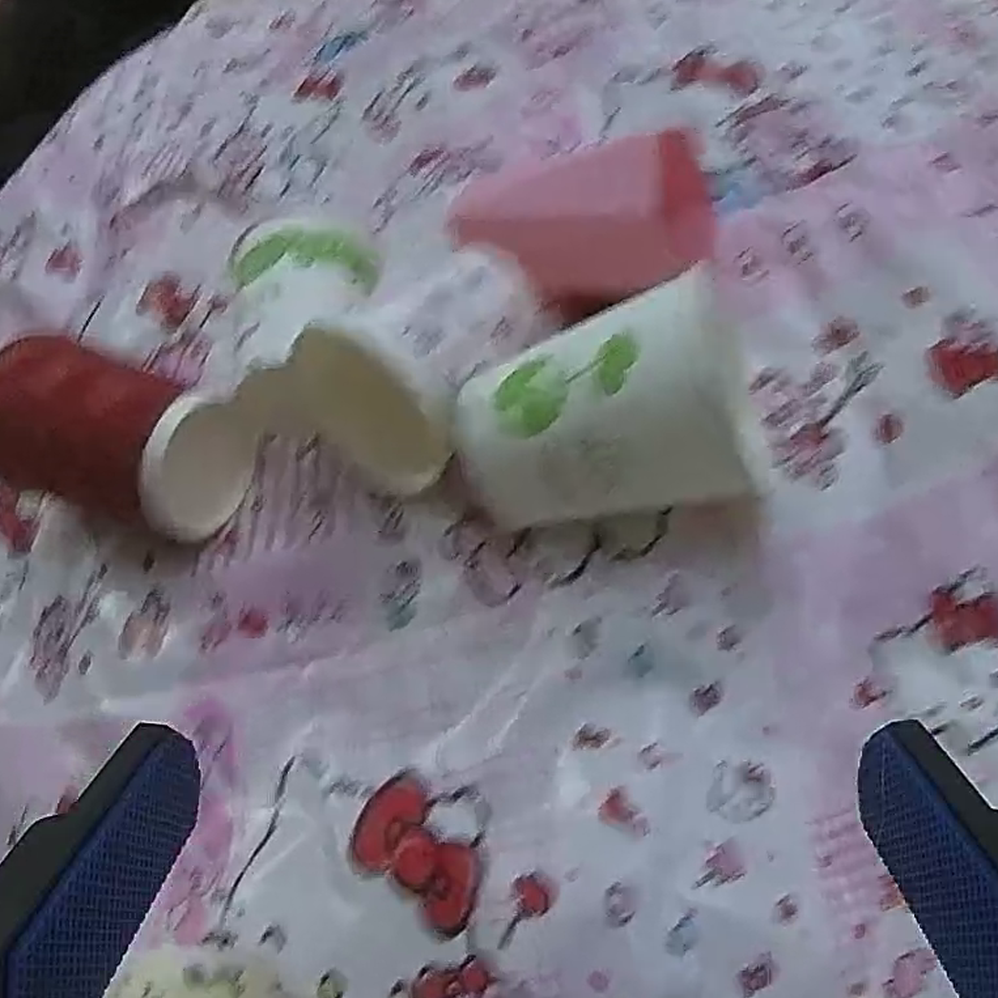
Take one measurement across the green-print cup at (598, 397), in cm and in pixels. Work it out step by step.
Actual size ≈ 5.6 cm
Opposite edges: (581, 323), (626, 511)
Apparent size = √((626 - 581)² + (511 - 323)²) = 193 px
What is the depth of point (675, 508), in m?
0.254
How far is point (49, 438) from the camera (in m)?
0.296
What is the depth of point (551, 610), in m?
0.252
